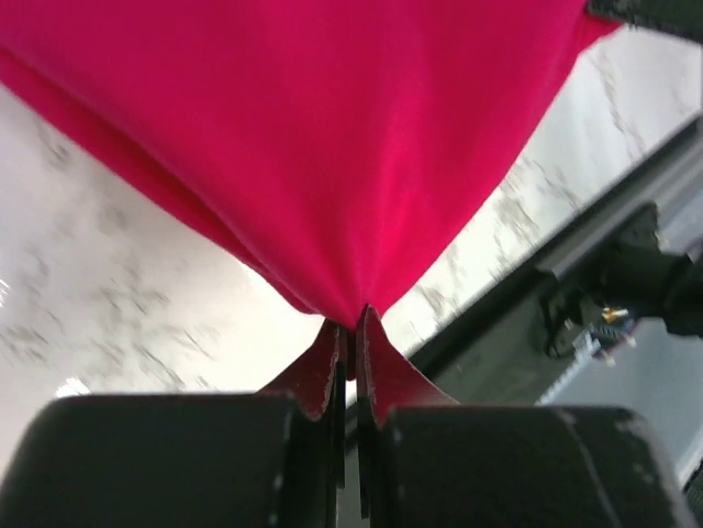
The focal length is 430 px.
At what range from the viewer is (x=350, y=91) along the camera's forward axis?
0.20 m

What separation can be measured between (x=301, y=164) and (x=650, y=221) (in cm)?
43.4

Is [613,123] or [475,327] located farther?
[613,123]

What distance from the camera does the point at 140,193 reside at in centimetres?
19.1

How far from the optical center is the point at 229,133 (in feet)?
0.60

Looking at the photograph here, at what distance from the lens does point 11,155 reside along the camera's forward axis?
0.16 meters

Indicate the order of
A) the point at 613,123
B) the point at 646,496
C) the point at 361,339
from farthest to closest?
the point at 613,123 > the point at 361,339 > the point at 646,496

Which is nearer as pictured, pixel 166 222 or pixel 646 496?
pixel 646 496

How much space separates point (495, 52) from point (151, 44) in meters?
0.16

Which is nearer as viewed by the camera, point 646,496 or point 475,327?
point 646,496

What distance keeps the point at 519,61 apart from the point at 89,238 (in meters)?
0.22

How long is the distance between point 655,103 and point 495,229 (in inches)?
10.33

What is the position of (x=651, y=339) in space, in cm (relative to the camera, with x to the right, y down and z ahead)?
(37.2, 9.3, 53.8)

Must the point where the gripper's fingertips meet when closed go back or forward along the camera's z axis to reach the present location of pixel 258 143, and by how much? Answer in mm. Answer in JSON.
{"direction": "forward", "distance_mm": 37}

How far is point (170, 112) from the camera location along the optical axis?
172 millimetres

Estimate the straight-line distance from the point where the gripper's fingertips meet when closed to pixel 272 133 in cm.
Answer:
9.3

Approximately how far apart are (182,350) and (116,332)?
0.03 meters

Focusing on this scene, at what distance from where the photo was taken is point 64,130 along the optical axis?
17.1 centimetres

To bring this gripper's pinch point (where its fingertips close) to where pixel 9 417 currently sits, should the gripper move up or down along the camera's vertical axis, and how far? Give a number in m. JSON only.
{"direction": "down", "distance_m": 0.045}

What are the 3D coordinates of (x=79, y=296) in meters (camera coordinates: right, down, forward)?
(-0.121, 0.013, 0.186)

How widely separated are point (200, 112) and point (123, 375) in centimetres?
12.6

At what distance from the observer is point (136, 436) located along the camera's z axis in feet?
0.10

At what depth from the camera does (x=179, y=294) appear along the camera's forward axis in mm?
209

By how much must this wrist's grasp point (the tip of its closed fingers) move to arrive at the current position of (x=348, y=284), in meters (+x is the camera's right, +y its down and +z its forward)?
(-0.001, -0.012, 0.003)

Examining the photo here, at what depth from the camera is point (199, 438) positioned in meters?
0.03

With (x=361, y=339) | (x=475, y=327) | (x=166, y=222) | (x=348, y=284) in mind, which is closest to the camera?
(x=361, y=339)

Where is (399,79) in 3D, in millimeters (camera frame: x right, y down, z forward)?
(20, -89, 206)
